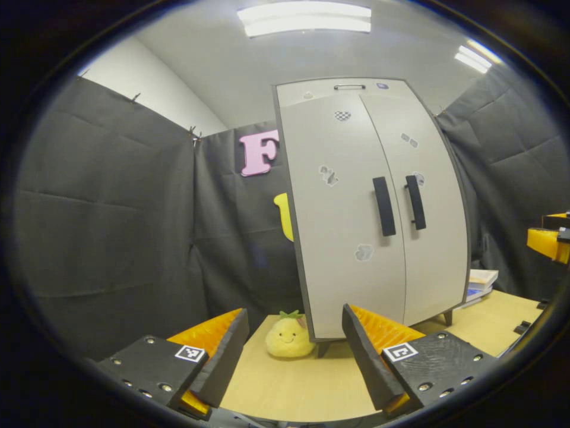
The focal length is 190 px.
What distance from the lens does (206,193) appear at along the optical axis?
1.116 m

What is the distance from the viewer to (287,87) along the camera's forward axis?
56.9 cm

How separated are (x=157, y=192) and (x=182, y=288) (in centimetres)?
59.0

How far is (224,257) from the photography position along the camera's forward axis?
1.042 meters

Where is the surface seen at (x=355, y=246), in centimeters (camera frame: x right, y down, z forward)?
(18.8, 9.8, 47.4)

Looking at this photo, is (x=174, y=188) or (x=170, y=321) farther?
(x=174, y=188)

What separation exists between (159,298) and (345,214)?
35.36 inches

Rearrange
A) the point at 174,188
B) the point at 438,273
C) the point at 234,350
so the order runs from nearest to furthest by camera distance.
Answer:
1. the point at 234,350
2. the point at 438,273
3. the point at 174,188

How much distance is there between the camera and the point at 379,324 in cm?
9.9

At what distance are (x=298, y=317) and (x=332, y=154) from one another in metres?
0.667

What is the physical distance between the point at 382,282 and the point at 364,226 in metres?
0.188

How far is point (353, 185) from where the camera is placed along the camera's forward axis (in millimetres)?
486

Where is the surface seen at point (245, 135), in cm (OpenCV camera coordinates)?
(-27.5, -60.9, 118.0)

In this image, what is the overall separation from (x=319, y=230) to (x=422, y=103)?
2.139 ft

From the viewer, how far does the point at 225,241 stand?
3.467 feet

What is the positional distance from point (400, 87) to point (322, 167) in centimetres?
51.6

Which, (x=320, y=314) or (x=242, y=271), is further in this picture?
(x=242, y=271)

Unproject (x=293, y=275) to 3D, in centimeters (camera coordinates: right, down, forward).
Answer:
(4.4, 38.2, 99.0)

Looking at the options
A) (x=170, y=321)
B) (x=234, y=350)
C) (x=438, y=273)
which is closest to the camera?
(x=234, y=350)

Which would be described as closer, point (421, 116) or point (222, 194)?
point (421, 116)

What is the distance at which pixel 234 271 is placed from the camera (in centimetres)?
102.7

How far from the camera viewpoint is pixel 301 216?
520 millimetres

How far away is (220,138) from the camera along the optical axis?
1200 mm
